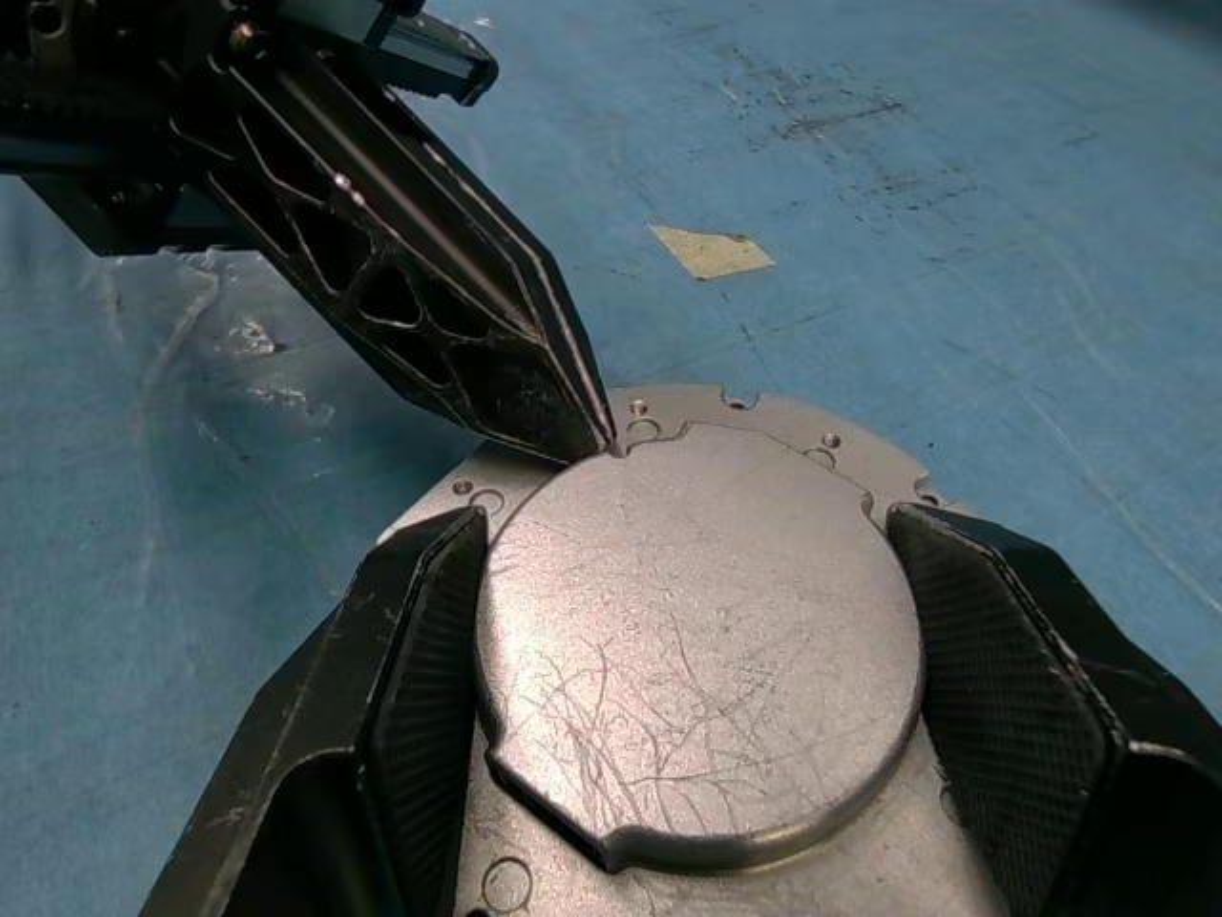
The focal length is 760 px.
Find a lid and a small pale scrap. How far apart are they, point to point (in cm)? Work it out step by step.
Lid: at (699, 640), depth: about 8.6 cm
Small pale scrap: at (711, 249), depth: about 19.2 cm
Offset across the image: about 7.7 cm
Depth offset = 19.2 - 8.6 = 10.6 cm
Straight-line distance = sqrt(offset across the image^2 + depth offset^2) = sqrt(7.7^2 + 10.6^2) = 13.1 cm
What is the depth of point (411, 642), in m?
0.071
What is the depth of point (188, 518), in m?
0.136
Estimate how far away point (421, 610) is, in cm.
7.5
